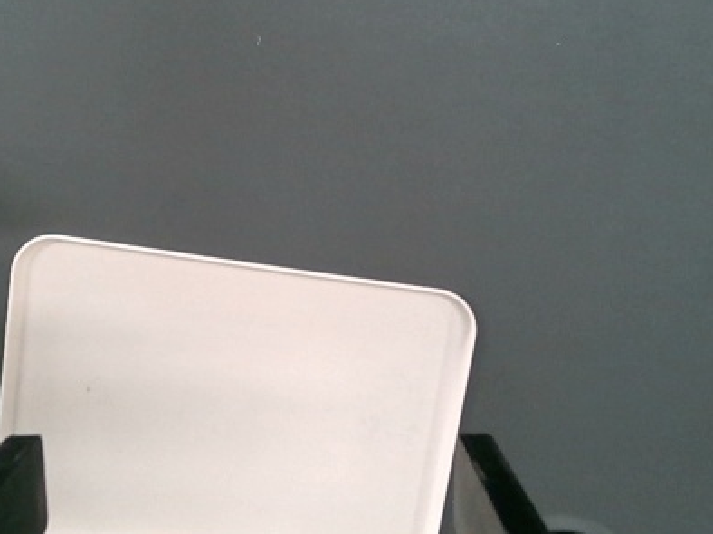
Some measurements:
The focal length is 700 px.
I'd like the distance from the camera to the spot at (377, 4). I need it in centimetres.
Roughly 52.3cm.

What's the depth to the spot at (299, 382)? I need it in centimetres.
57.1cm or so.

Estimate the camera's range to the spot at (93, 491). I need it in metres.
That's 0.570m.

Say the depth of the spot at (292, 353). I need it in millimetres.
Roughly 567mm.

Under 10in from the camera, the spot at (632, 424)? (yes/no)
no

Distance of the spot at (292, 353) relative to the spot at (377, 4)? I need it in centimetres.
The distance is about 28.2cm.

